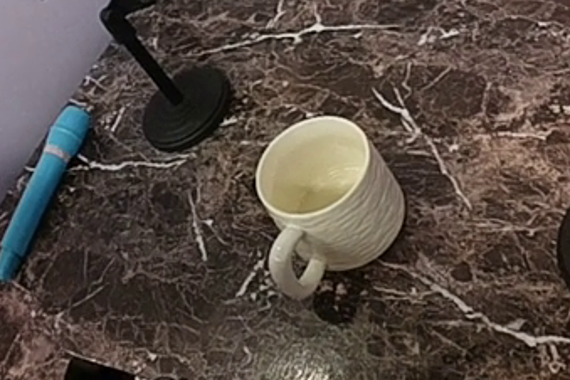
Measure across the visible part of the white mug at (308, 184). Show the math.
Physical size ≈ 11.9 cm
Opposite edges: (281, 135), (355, 267)
Size in pixels = √((355 − 281)² + (267 − 135)²) = 151 px
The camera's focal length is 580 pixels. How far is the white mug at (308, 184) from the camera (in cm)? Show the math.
Distance = focal length × physical size / size in pixels = 580 × 11.9 / 151 = 45.7 cm
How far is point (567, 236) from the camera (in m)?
0.38
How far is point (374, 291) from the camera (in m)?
0.43
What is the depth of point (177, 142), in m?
0.61
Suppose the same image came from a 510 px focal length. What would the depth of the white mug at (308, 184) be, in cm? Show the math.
Distance = focal length × physical size / size in pixels = 510 × 11.9 / 151 = 40.2 cm
